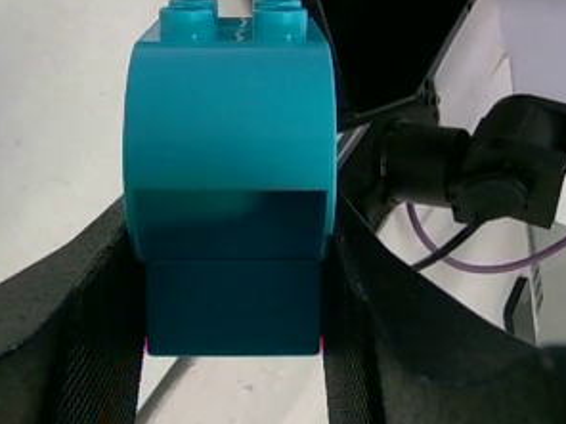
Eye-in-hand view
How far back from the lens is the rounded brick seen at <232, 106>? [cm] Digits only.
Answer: 10.8
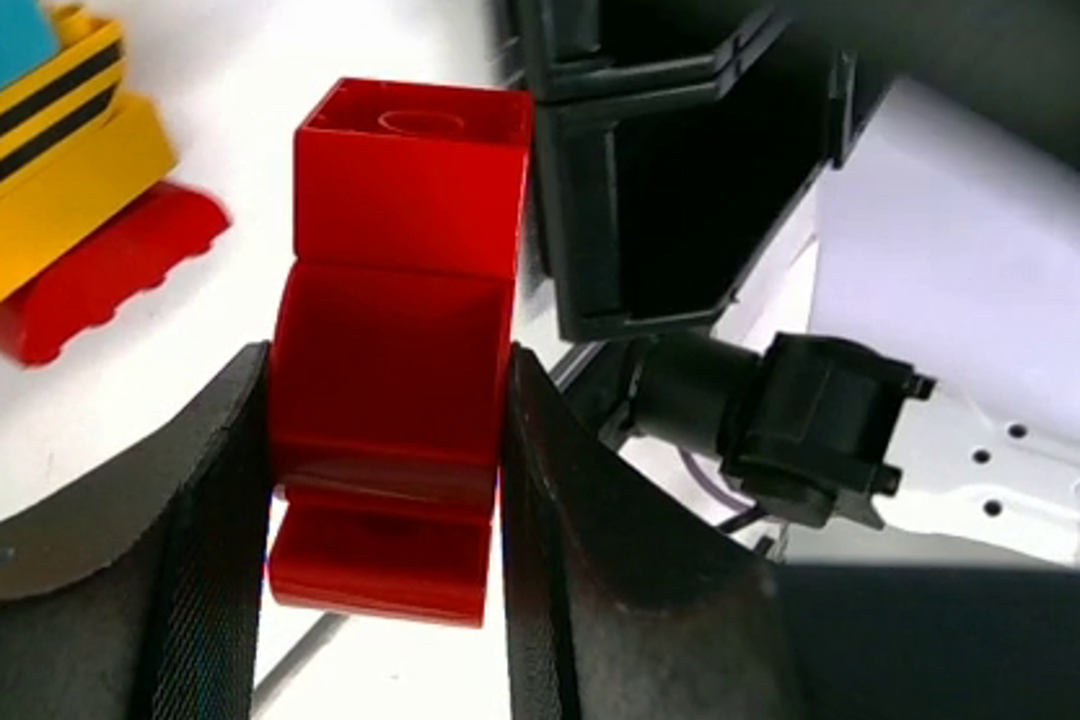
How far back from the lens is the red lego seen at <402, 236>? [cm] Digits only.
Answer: 13.5
